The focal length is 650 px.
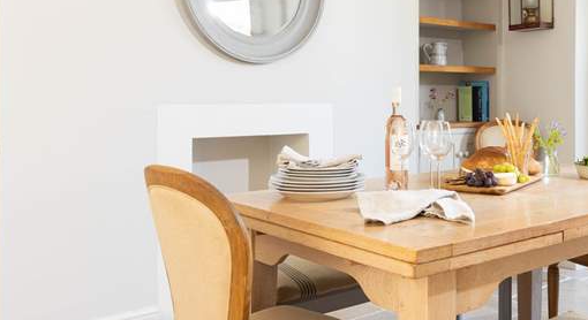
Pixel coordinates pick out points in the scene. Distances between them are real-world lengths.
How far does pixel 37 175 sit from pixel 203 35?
3.28 ft

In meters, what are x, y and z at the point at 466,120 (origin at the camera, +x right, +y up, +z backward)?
(1.26, 0.29, -4.62)

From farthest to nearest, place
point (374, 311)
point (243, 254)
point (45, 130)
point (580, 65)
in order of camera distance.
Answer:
1. point (580, 65)
2. point (374, 311)
3. point (45, 130)
4. point (243, 254)

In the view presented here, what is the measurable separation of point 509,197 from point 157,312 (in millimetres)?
1975

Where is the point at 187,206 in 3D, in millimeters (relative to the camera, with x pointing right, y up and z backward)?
(-221, -102, -1463)

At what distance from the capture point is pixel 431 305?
52.2 inches

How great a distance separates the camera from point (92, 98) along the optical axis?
308 cm

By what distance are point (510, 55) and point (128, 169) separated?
283cm

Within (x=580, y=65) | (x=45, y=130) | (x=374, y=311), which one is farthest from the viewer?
(x=580, y=65)

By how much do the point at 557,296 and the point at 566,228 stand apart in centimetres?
162

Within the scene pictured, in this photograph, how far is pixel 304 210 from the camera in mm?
1735

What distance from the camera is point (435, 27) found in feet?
14.6

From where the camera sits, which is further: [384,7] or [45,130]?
[384,7]

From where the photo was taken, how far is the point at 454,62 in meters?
4.90

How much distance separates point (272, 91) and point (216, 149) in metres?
0.46

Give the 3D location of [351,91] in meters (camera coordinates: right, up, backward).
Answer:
(0.35, 0.41, -3.87)

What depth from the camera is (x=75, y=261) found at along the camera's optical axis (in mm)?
3052

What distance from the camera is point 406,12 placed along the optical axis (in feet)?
13.4

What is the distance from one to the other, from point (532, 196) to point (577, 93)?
2.58m

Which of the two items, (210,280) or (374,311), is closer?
(210,280)

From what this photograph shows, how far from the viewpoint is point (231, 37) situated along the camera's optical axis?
3.40 meters

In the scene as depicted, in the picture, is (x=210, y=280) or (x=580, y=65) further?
(x=580, y=65)

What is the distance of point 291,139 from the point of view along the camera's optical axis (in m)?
3.75
